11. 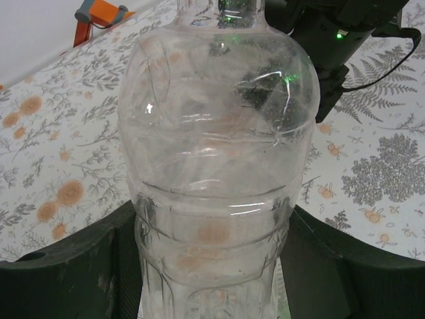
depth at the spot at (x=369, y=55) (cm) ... 46
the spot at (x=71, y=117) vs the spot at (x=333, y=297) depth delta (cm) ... 42
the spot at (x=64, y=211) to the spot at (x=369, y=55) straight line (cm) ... 51
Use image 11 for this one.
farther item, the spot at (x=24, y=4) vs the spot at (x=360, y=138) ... spot at (x=24, y=4)
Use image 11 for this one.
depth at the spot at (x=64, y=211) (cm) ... 42
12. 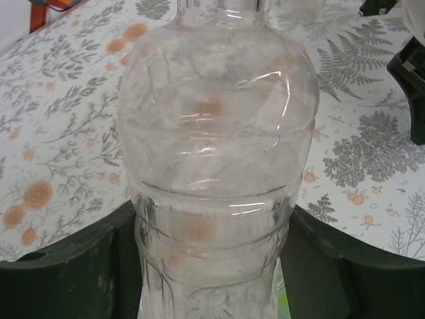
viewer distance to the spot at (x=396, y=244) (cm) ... 33
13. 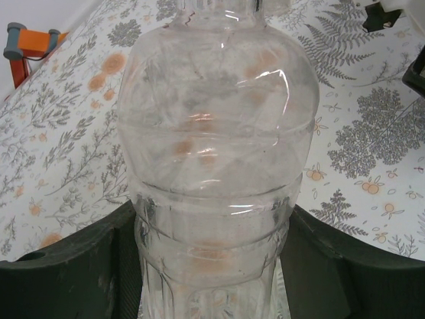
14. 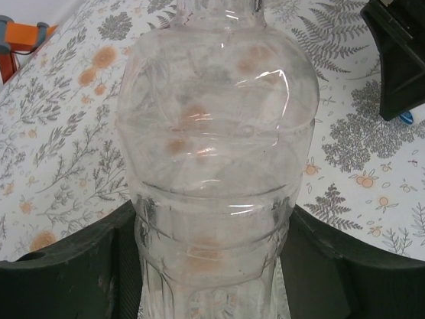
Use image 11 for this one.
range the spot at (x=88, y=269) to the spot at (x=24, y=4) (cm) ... 60
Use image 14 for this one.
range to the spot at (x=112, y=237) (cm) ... 9
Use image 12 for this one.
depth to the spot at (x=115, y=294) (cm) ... 10
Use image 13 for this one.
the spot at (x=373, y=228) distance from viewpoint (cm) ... 31
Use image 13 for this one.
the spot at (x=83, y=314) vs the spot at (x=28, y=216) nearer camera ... spot at (x=83, y=314)
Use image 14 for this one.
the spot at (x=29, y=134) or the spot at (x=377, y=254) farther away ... spot at (x=29, y=134)
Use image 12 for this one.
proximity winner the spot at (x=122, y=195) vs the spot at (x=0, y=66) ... spot at (x=122, y=195)
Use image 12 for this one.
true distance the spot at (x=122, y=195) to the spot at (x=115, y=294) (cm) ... 30
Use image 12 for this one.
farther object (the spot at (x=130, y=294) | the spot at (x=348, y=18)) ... spot at (x=348, y=18)
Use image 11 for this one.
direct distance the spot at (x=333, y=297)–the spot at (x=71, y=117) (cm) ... 51
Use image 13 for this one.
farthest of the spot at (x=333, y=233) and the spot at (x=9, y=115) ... spot at (x=9, y=115)
